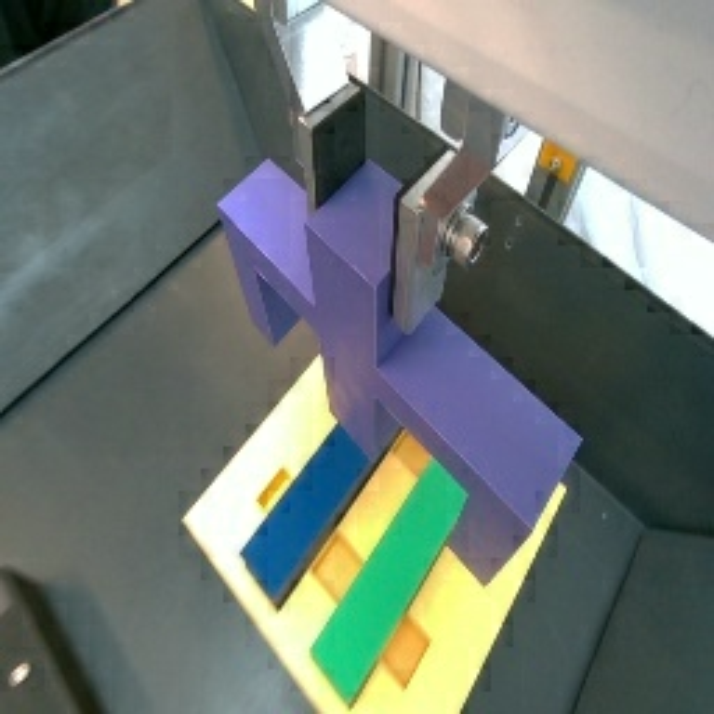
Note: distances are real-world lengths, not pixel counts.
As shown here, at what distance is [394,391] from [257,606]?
237mm

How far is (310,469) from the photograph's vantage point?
34.9 centimetres

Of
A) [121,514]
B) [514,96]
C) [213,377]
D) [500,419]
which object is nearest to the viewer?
[514,96]

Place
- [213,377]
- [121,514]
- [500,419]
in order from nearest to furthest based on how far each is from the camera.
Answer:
1. [500,419]
2. [121,514]
3. [213,377]

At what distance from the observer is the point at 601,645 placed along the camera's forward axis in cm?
36.3

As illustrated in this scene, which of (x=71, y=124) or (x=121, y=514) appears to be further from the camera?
(x=71, y=124)

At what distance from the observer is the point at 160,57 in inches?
20.37

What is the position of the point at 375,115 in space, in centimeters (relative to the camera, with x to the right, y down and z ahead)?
(2.5, -17.6, 42.3)

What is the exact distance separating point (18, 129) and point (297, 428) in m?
0.380

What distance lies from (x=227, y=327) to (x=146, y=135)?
20.2cm

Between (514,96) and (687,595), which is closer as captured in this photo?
(514,96)

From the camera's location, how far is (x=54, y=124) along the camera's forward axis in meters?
0.467

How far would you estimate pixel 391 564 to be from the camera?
318mm

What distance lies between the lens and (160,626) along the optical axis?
1.225 ft

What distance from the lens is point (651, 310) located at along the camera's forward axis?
0.308 meters

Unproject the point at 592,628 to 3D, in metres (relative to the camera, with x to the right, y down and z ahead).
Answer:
(0.213, 0.179, 0.377)

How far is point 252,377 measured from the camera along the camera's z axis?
47.5cm

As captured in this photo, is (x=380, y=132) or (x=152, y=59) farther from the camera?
(x=152, y=59)

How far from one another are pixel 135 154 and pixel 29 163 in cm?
10.5

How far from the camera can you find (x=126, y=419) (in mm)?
452

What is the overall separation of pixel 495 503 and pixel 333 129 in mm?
103

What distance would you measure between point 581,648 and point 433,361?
1.084 ft

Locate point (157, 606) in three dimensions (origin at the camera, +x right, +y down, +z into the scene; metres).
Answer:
(-0.168, 0.165, 0.379)
